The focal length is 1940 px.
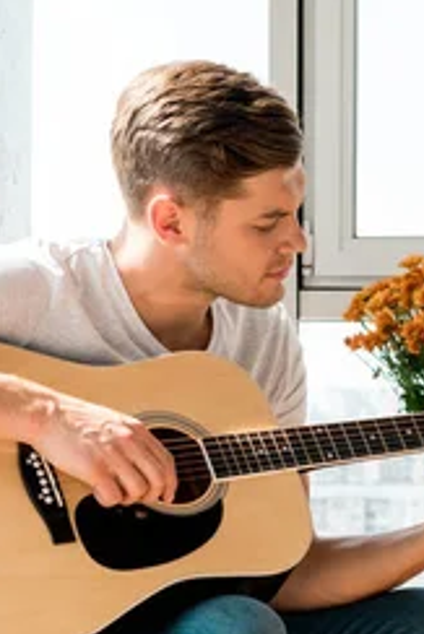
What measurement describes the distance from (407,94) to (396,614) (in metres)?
1.50

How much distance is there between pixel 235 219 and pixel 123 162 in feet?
0.54

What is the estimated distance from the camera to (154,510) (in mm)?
2118

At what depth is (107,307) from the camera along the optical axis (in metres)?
2.31

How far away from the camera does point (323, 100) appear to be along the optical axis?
349 centimetres

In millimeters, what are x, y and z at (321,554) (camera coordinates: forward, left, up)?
(2298, -130, -283)

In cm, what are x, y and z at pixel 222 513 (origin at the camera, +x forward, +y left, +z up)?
(217, -1, -22)

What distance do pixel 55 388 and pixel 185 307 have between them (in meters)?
0.23

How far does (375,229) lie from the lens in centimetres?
350

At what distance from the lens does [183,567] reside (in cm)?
210

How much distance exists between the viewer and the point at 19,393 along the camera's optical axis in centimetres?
209

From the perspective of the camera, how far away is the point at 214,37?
3530 mm

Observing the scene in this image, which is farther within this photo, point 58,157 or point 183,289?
point 58,157

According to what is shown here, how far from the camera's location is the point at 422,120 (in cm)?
350

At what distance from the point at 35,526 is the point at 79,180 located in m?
1.54

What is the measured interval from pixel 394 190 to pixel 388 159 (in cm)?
6

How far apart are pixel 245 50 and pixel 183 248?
131 cm

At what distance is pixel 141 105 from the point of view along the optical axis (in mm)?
2295

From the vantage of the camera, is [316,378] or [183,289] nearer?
[183,289]

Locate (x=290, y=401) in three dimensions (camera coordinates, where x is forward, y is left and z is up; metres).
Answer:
(2.44, -0.10, -0.11)

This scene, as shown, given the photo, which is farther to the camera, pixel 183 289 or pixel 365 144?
pixel 365 144
